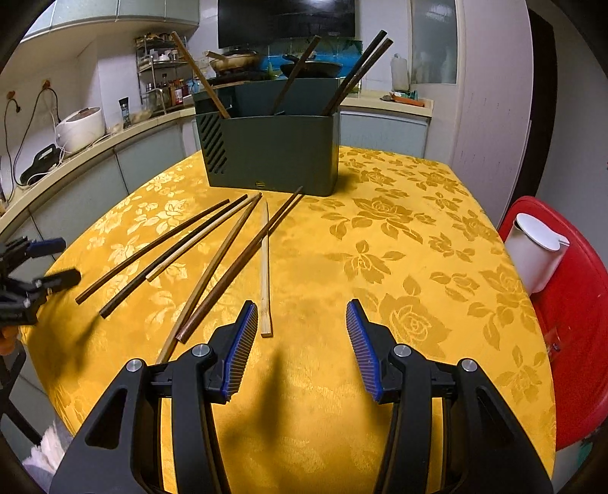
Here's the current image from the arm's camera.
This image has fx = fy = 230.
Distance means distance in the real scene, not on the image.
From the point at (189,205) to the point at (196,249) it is 11.9 centimeters.
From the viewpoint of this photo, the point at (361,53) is 101.9 centimeters away.
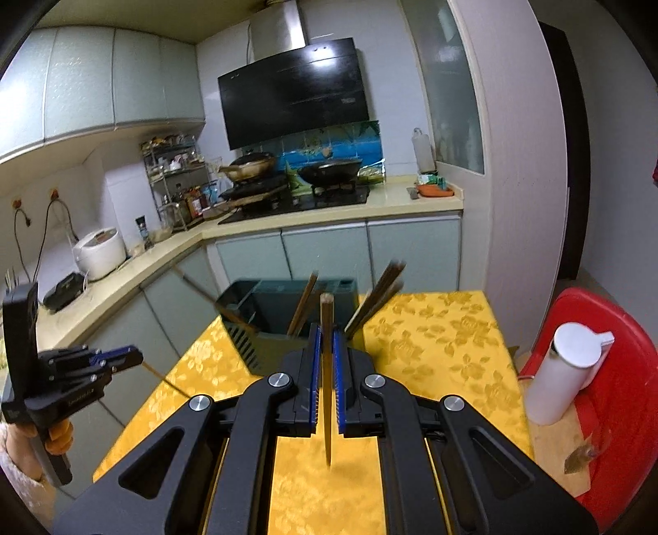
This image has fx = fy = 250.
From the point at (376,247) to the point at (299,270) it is 36.1 centimeters.
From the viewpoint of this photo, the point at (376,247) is 102.0 centimeters away.
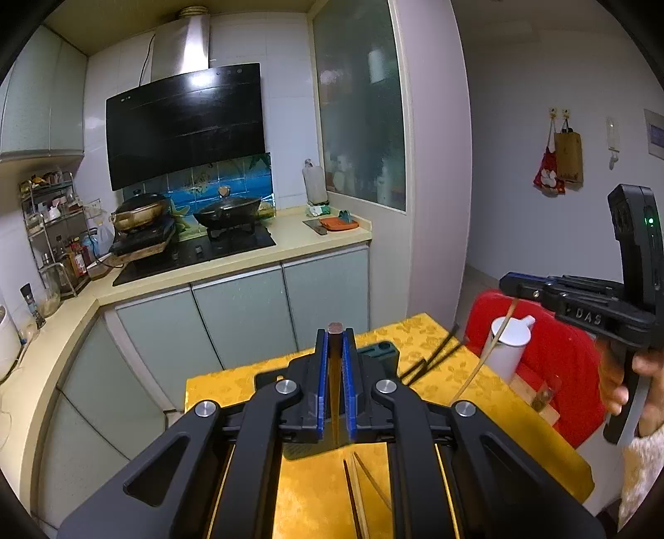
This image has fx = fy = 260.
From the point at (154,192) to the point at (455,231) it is 148.4 centimeters.
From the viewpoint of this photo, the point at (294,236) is 108.2 centimeters away.
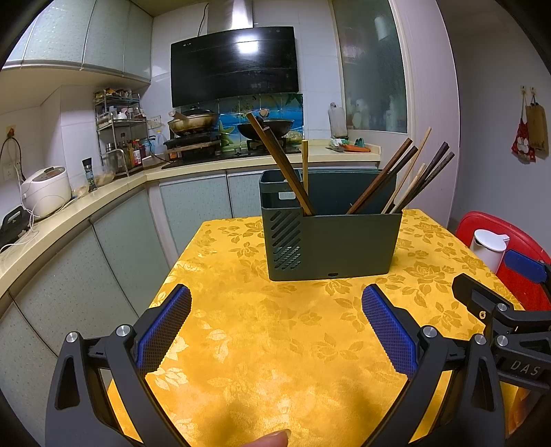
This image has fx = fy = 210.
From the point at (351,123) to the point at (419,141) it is 71.2 centimeters.
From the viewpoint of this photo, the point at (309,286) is 32.6 centimeters away.
